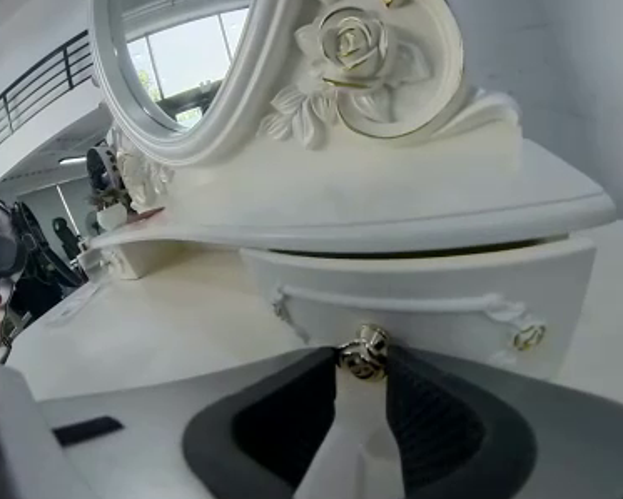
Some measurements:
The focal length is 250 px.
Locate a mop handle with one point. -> I don't see any mop handle in this image.
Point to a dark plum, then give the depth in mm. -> I can't spot any dark plum.
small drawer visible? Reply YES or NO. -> YES
